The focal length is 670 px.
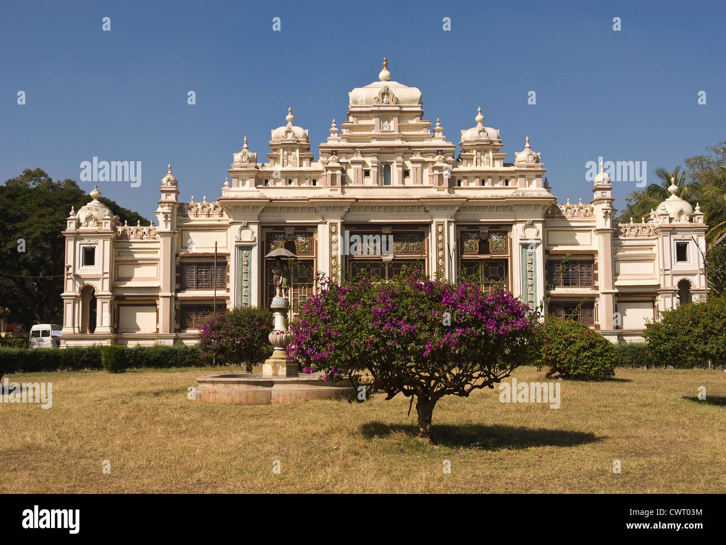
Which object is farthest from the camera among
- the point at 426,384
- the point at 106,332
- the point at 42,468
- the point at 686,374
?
the point at 106,332

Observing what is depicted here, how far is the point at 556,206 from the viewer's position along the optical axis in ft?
145

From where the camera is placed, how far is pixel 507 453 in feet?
46.8

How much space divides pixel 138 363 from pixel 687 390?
1049 inches

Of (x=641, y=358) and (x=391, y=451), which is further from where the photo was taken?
(x=641, y=358)

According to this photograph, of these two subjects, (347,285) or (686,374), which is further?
(686,374)

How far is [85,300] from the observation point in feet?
145

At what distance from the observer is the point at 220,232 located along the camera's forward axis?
43836mm

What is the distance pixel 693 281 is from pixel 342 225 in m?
22.8

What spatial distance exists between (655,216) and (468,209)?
42.2ft

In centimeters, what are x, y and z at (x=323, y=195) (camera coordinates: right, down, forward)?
(-254, -491, 4253)

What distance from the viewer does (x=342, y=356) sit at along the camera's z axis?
1463cm

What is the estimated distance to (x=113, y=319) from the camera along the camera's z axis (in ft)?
140

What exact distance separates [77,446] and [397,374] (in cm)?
719

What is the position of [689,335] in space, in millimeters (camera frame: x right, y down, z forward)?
(10566, 2047, 21712)

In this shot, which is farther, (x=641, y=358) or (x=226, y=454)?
(x=641, y=358)

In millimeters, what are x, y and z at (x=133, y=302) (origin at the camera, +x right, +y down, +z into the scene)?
(-14900, 1965, 43425)

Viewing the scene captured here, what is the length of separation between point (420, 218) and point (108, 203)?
108 feet

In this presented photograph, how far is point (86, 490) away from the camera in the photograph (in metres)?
11.1

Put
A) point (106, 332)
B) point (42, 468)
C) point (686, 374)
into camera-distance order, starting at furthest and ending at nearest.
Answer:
point (106, 332)
point (686, 374)
point (42, 468)

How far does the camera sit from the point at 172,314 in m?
42.5

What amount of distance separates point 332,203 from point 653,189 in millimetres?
31917

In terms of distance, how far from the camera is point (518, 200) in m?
42.2
